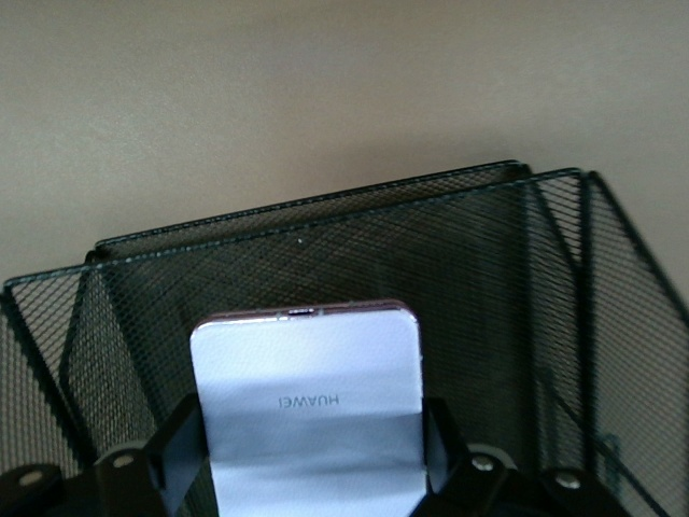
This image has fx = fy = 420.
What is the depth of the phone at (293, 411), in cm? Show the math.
Real size: about 7.4 cm
Endpoints: (203, 416), (420, 406)
Size in the image = sqrt((420 - 203)^2 + (416 - 406)^2) = 217 px
Distance = focal length * real size / size in the image = 420 * 7.4 / 217 = 14.3 cm
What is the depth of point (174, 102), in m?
0.217
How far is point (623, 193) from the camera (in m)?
0.243
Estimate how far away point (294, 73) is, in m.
0.217
